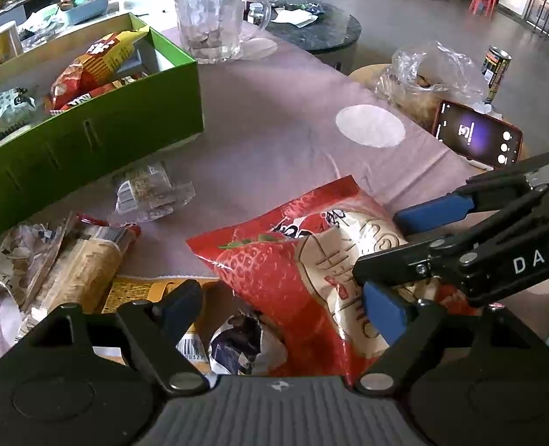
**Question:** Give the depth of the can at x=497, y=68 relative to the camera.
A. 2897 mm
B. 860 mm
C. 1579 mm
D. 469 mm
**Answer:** D. 469 mm

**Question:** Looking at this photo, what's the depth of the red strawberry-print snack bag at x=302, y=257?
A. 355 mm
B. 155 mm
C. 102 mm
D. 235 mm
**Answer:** B. 155 mm

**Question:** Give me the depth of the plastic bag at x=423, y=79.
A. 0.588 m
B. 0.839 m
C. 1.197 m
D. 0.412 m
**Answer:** D. 0.412 m

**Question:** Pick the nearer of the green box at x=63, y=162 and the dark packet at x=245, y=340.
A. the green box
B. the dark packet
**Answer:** B. the dark packet

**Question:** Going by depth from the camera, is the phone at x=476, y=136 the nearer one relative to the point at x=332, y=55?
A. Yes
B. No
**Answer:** A. Yes

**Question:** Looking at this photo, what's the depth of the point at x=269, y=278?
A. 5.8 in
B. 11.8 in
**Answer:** A. 5.8 in

